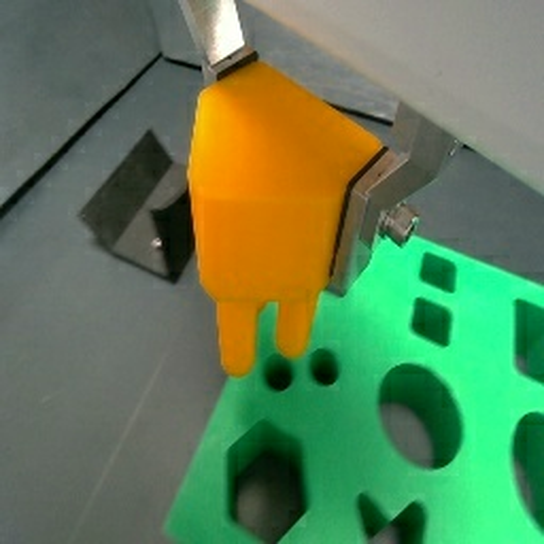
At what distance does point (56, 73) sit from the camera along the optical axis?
1.429 ft

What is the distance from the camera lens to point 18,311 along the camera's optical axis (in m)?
0.315

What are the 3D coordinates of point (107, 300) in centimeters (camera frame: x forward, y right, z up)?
(32.0, -15.3, -1.9)

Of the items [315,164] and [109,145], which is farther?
[109,145]

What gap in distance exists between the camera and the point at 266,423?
0.215m

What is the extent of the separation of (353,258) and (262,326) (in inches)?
5.08

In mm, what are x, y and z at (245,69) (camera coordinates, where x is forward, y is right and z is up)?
(135, -8, 63)

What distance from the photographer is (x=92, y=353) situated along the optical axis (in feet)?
0.958

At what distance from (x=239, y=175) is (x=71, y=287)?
286 millimetres

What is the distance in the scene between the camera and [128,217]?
360 mm

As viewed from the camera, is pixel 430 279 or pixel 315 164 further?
pixel 430 279

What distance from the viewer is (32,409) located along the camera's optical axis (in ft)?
0.882

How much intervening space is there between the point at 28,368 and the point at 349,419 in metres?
0.270

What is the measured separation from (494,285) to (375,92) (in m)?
0.268

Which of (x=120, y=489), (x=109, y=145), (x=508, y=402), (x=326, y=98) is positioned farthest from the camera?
(x=326, y=98)

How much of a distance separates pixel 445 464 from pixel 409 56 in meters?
0.207

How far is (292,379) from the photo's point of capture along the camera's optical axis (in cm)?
23.8

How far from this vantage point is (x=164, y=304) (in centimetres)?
31.6

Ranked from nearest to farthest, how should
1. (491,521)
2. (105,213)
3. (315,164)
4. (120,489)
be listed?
1. (315,164)
2. (491,521)
3. (120,489)
4. (105,213)

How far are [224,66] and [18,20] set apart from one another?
0.446m

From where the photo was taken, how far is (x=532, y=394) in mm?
215

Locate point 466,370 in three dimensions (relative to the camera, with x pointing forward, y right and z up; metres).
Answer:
(0.224, 0.136, -0.049)

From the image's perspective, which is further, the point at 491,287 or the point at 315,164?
the point at 491,287
